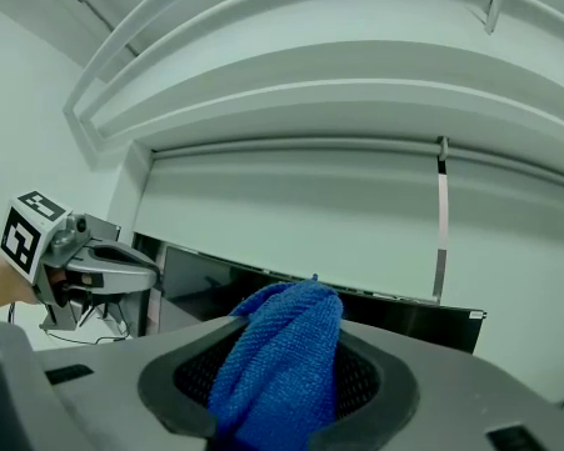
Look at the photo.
In terms of distance to the camera, which is greater: the surface at (399, 219) or the surface at (258, 286)?
Answer:
The surface at (399, 219).
What depth would a depth sensor at the camera report for the surface at (180, 148)?
Answer:
113.6 cm.
Measure the surface at (258, 286) to the surface at (201, 183), straight line.
Answer:
88.5 cm.
